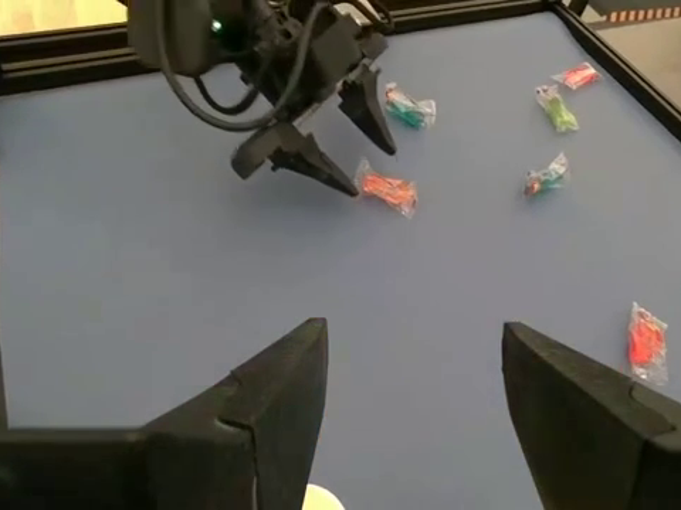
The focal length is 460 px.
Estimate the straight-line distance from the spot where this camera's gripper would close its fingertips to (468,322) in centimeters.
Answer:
29.3

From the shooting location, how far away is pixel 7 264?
392mm

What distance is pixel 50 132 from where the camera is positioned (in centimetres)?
47.5

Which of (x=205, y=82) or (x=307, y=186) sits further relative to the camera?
(x=205, y=82)

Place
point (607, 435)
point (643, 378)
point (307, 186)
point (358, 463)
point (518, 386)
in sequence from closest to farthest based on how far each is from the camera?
point (607, 435) < point (518, 386) < point (358, 463) < point (643, 378) < point (307, 186)

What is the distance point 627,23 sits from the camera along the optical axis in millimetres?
2366

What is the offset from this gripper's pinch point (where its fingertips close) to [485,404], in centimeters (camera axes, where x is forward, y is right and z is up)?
(23.9, 9.3, -9.6)

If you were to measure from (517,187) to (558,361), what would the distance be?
0.428m

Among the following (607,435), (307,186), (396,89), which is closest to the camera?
(607,435)

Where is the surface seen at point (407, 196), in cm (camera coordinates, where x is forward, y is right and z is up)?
(44.6, 6.6, 5.7)

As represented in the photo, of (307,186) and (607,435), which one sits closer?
(607,435)

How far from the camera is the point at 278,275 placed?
400 mm

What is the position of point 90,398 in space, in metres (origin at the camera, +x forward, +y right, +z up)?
(0.338, -0.176, -0.102)

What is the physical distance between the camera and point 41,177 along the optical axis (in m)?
0.444

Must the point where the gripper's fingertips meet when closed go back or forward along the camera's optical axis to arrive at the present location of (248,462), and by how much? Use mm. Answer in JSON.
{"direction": "back", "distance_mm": 51}

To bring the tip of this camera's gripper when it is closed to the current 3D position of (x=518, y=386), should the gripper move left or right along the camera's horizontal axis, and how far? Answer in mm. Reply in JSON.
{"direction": "right", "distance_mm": 18}

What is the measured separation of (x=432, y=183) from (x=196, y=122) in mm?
253

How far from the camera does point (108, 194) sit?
1.433 feet

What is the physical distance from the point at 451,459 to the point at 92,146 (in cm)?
43.3

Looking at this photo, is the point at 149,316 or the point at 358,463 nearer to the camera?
the point at 358,463

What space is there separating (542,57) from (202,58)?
48.3cm

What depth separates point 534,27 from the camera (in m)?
0.644

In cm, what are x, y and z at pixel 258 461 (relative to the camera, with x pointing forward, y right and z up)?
(6.1, -1.1, -2.7)

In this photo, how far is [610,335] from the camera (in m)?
0.384

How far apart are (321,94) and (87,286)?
0.248 metres

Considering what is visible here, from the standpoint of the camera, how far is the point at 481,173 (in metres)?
0.481

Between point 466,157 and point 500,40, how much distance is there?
24.6cm
